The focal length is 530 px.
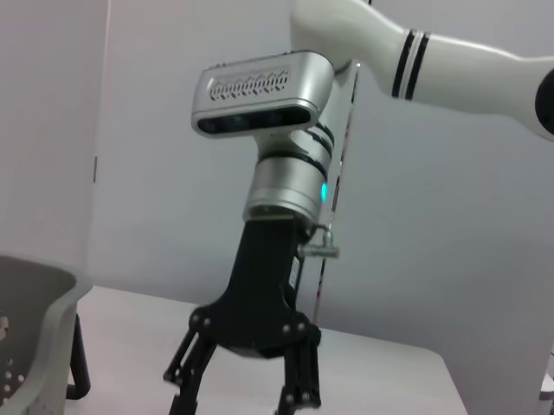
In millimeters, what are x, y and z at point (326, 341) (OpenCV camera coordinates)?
(81, 193, 776)

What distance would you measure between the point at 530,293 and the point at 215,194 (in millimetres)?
533

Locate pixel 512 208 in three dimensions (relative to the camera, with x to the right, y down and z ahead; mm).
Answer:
(379, -4, 839)

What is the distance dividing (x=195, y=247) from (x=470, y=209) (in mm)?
450

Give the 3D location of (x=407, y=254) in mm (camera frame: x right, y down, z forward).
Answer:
(221, 71, 862)

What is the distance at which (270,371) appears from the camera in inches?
25.93

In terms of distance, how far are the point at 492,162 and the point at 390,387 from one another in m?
0.393

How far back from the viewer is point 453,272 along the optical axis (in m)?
0.861

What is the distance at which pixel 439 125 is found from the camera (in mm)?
827

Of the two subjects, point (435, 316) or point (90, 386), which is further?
point (435, 316)

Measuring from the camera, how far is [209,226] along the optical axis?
34.47 inches

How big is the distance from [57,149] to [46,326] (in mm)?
528

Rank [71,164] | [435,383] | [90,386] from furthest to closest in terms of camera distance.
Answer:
1. [71,164]
2. [435,383]
3. [90,386]

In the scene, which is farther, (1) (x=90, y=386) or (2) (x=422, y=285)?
(2) (x=422, y=285)

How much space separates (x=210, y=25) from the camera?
32.45 inches

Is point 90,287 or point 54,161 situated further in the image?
point 54,161

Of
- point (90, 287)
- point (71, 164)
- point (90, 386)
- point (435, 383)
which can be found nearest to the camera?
point (90, 287)

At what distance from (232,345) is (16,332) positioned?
152 mm

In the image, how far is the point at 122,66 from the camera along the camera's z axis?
0.843 metres

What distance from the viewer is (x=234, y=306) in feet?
1.152

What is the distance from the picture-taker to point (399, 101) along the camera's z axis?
2.708ft

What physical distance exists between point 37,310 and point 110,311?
42.4 cm

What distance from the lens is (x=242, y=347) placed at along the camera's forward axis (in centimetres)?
33.6
